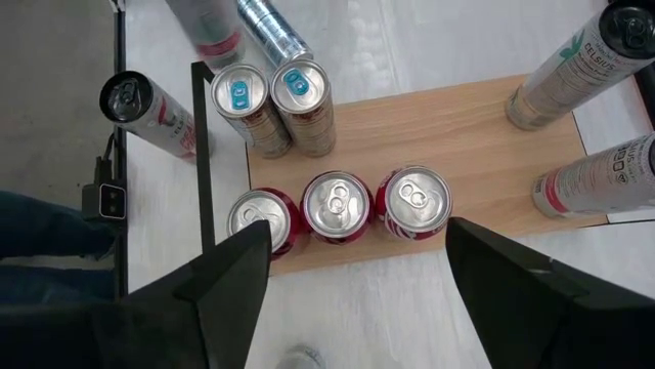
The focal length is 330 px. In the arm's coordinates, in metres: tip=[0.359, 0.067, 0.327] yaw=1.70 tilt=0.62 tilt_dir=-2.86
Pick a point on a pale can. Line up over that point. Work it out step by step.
Pale can: at (604, 185)
Going straight down, the gripper lands at: (361, 261)
Error right in the picture ≈ 0.204 m
Error up in the picture ≈ 0.059 m
Picture right, in the arm's axes = (cos(yaw), sin(yaw)) = (cos(1.70), sin(1.70)) = (-0.129, 0.992)
Picture up, in the arm's axes = (-sin(yaw), cos(yaw)) = (-0.992, -0.129)
Move = error right × picture right + error up × picture up = 0.204 × (-0.129, 0.992) + 0.059 × (-0.992, -0.129) = (-0.085, 0.195) m
New position = tip + move = (0.359, 0.067) + (-0.085, 0.195) = (0.274, 0.262) m
Length of the move = √((-0.085)² + 0.195²) = 0.213 m
Already lined up (within 0.02 m)? 0.213 ≥ 0.02, so no
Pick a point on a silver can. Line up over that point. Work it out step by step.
Silver can: at (244, 106)
Going straight down, the gripper lands at: (361, 261)
Error right in the picture ≈ -0.097 m
Error up in the picture ≈ 0.126 m
Picture right, in the arm's axes = (cos(yaw), sin(yaw)) = (cos(1.70), sin(1.70)) = (-0.129, 0.992)
Picture up, in the arm's axes = (-sin(yaw), cos(yaw)) = (-0.992, -0.129)
Move = error right × picture right + error up × picture up = -0.097 × (-0.129, 0.992) + 0.126 × (-0.992, -0.129) = (-0.112, -0.112) m
New position = tip + move = (0.359, 0.067) + (-0.112, -0.112) = (0.247, -0.045) m
Length of the move = √((-0.112)² + (-0.112)²) = 0.158 m
Already lined up (within 0.02 m)? 0.158 ≥ 0.02, so no
